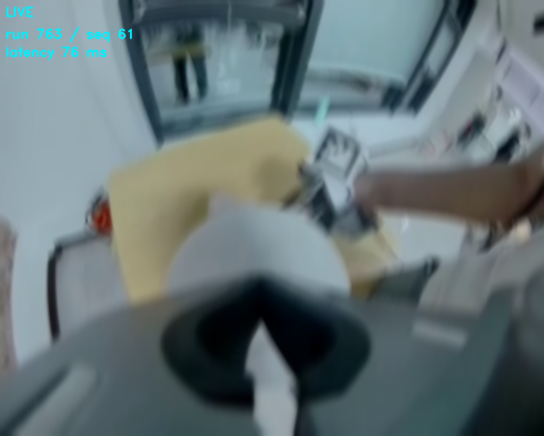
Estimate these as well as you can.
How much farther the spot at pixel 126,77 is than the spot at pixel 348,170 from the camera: 18.0 centimeters.
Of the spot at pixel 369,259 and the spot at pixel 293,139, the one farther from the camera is the spot at pixel 293,139.
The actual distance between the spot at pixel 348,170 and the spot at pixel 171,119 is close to 119.9 centimeters.
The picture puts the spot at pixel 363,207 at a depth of 24.0 centimeters.
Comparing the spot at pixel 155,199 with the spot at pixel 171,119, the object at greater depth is the spot at pixel 171,119.
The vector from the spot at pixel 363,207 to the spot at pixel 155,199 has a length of 43.4 centimeters.
